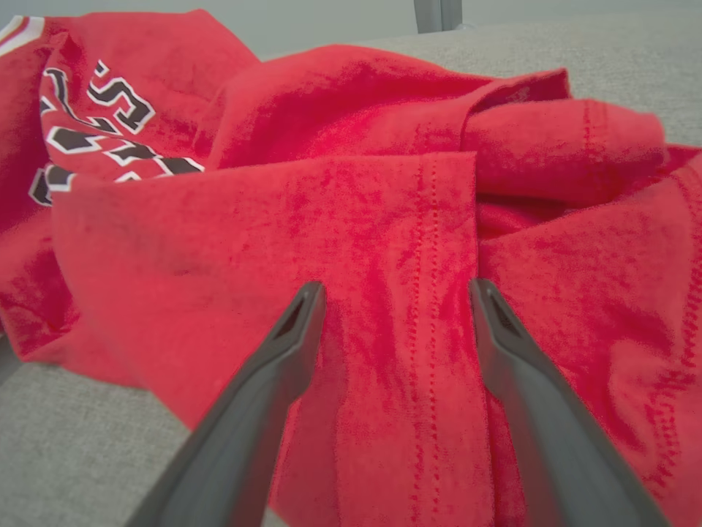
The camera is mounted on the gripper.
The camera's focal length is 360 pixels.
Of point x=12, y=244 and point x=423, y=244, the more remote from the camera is point x=12, y=244.
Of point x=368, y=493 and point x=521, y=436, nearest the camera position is point x=521, y=436.
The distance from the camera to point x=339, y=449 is 10 cm.
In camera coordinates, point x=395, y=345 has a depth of 11 cm.
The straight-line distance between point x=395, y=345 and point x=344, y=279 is 3 cm.
